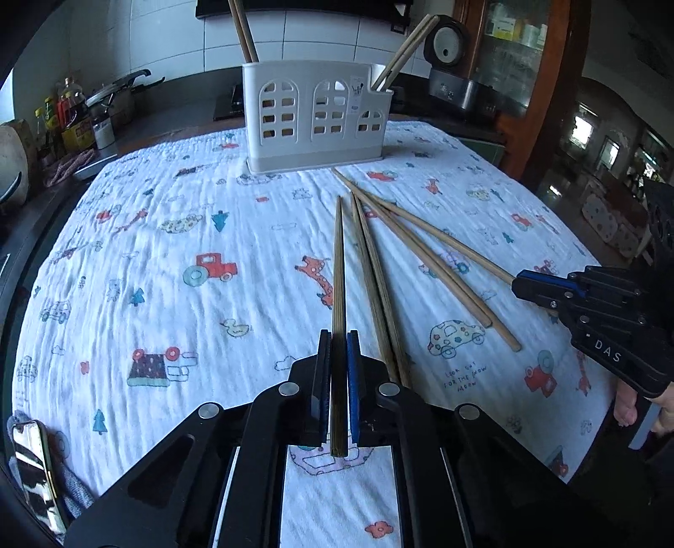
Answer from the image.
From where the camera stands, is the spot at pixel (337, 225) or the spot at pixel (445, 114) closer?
the spot at pixel (337, 225)

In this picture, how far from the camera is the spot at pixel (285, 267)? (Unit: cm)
roughly 19.7 centimeters

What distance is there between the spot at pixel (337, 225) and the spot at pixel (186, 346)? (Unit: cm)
roughly 15.8 centimeters

